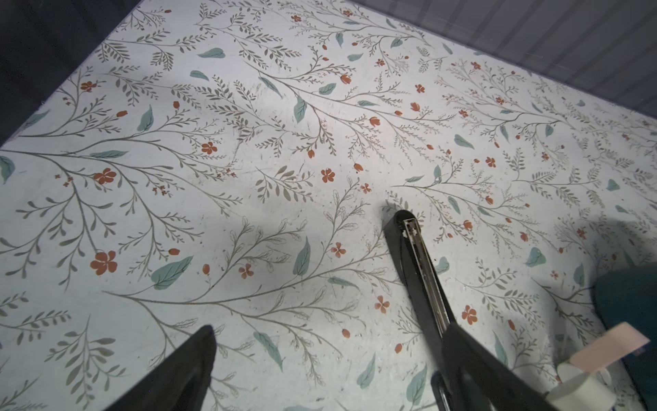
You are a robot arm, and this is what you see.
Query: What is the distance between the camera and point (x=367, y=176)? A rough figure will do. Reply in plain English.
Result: It's about 0.27 m away.
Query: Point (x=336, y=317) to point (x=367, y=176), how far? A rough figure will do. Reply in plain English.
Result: The distance is about 0.15 m.
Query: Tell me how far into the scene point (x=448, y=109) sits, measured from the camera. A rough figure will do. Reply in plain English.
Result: 0.34 m or so.
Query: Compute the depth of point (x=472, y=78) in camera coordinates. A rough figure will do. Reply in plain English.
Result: Somewhere near 0.39 m.
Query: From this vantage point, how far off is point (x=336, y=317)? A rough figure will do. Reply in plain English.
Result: Estimated at 0.21 m.
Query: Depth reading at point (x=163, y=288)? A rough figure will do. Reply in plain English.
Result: Its depth is about 0.19 m.
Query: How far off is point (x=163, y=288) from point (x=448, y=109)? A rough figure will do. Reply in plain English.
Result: That's roughly 0.40 m.
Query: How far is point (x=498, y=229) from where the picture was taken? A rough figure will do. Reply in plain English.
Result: Roughly 0.28 m from the viewpoint.
